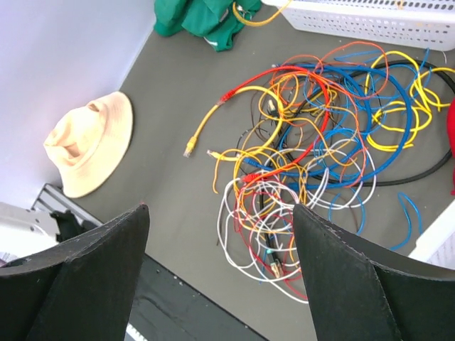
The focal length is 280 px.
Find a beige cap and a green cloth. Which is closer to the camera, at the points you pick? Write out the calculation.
Beige cap: pixel (87, 143), depth ≈ 65.7 cm
Green cloth: pixel (209, 19), depth ≈ 57.3 cm
Comparison: 57.3 < 65.7
Answer: green cloth
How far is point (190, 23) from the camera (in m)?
0.60
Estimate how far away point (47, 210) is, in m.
0.70
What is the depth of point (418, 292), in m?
0.05
